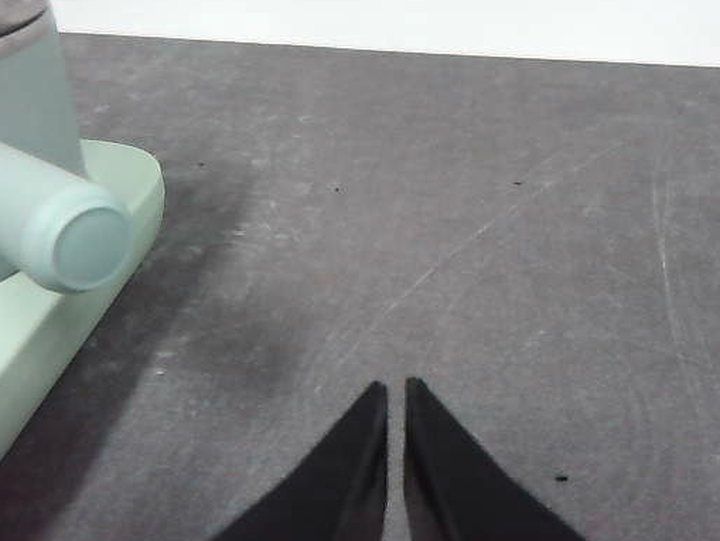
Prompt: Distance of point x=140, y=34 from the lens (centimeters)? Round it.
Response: 70 centimeters

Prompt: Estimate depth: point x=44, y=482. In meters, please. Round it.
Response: 0.24 meters

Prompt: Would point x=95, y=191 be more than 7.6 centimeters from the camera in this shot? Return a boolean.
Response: true

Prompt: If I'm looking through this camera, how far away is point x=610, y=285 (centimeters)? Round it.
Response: 34 centimeters

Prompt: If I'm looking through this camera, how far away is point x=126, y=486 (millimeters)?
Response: 243 millimeters

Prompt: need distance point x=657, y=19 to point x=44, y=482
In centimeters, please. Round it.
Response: 64 centimeters

